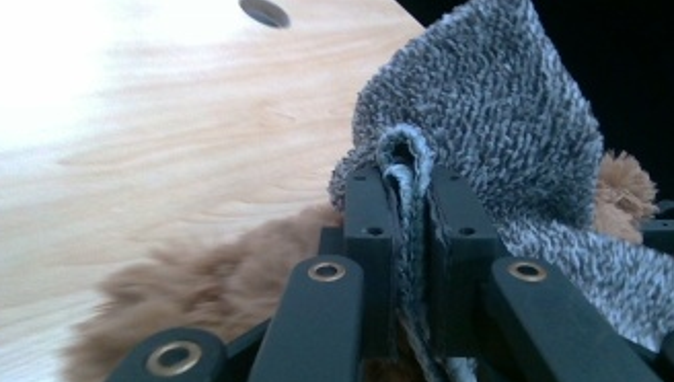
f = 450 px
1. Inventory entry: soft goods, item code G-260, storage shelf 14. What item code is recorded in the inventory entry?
The recorded item code is G-260.
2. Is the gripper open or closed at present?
The gripper is closed on a fold of grey fabric.
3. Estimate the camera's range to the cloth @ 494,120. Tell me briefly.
Approximately 0.121 m.
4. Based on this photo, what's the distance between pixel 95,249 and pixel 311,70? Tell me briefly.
Approximately 0.244 m.
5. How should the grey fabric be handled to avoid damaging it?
Grip gently and avoid pulling sharply
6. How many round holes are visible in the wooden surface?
One hole
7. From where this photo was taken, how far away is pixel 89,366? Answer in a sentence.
The depth is 0.179 m.
